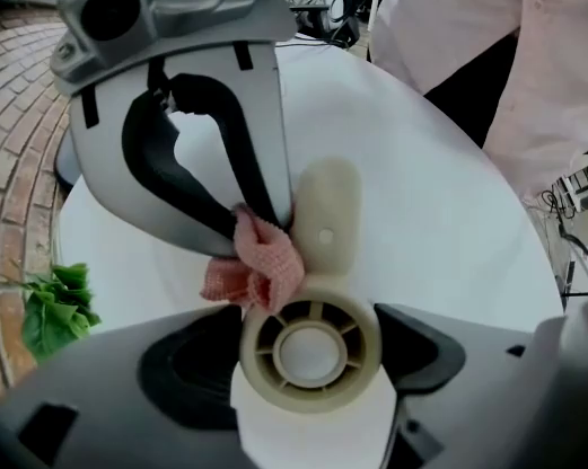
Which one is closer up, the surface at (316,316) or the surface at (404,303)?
the surface at (316,316)

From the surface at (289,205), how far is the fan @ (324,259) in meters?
0.033 metres

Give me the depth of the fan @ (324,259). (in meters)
0.088 metres

